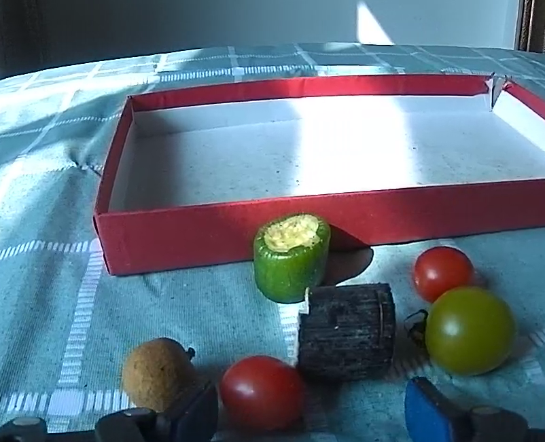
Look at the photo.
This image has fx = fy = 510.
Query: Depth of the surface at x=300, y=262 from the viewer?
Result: 20.8 cm.
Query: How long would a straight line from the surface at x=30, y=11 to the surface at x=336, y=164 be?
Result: 124.3 cm.
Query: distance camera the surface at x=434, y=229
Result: 25.2 cm.
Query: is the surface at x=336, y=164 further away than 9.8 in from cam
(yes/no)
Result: Yes.
